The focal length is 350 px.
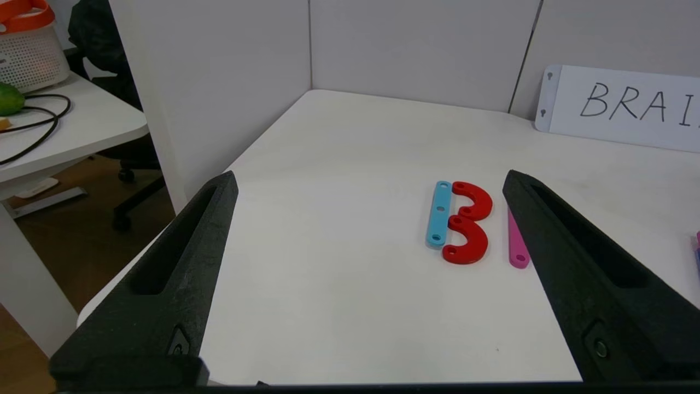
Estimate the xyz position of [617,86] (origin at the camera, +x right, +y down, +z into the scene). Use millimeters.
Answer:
(452, -180, 582)

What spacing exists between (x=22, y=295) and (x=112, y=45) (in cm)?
97.3

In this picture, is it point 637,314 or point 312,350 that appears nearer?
point 637,314

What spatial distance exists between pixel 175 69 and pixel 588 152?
59.8 centimetres

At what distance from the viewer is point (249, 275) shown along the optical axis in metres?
0.340

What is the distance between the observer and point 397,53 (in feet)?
2.196

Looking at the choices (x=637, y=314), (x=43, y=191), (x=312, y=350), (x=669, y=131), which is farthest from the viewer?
(x=43, y=191)

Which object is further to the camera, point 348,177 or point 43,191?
point 43,191

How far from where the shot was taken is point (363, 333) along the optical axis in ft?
0.959

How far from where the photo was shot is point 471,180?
18.89 inches

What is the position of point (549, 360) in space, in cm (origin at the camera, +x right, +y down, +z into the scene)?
(16.0, 13.1, 27.5)

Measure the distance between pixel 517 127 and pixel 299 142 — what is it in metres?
0.381

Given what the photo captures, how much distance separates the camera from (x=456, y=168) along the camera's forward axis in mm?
503

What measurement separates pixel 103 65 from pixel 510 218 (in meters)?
1.495

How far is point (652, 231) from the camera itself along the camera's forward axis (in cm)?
40.1

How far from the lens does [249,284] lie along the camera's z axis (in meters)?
0.330

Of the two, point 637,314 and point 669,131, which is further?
point 669,131

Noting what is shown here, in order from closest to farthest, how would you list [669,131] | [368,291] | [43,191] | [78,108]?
[368,291] < [669,131] < [78,108] < [43,191]

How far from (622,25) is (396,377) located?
2.093 feet

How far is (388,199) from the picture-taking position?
1.449 ft

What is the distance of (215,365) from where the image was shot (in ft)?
0.880

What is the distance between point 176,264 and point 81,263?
1.562 meters

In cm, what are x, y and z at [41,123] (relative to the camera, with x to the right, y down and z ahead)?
(-57.0, -13.1, 65.1)
